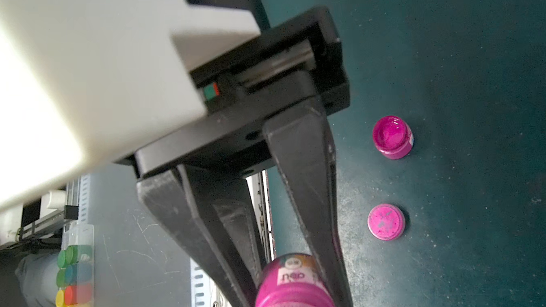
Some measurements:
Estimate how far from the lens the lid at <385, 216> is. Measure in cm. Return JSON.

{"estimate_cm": 26.3}

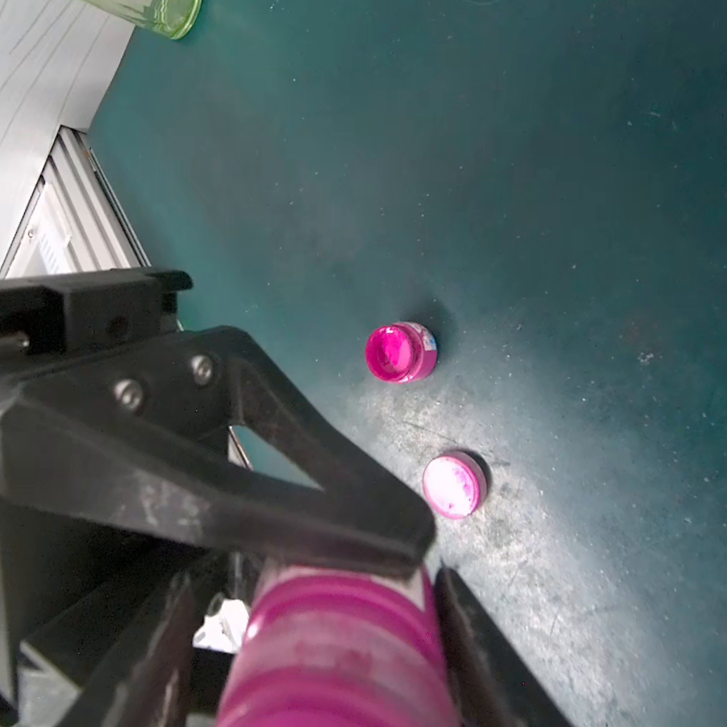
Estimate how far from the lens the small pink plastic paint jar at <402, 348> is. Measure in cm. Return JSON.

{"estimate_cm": 26.8}

